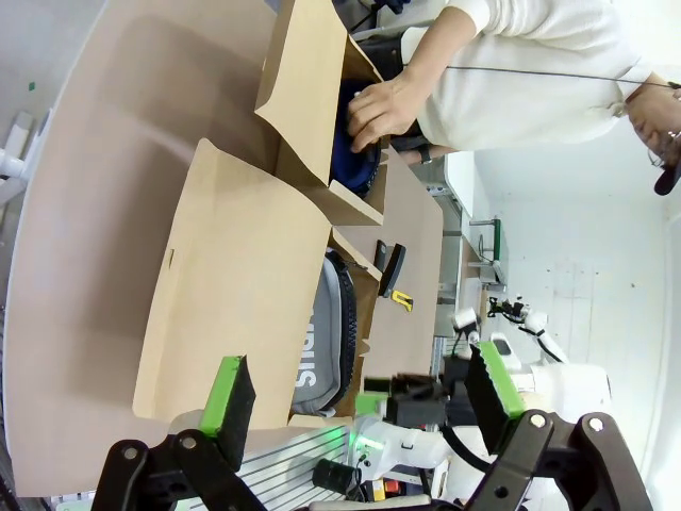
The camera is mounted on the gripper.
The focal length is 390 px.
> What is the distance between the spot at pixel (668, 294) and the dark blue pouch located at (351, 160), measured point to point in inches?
136.4 in
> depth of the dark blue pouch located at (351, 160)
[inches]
23.2 in
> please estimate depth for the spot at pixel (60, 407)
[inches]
9.7 in
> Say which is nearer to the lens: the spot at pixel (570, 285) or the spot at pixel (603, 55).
the spot at pixel (603, 55)
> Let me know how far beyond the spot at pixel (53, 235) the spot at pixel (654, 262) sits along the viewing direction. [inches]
93.9 in
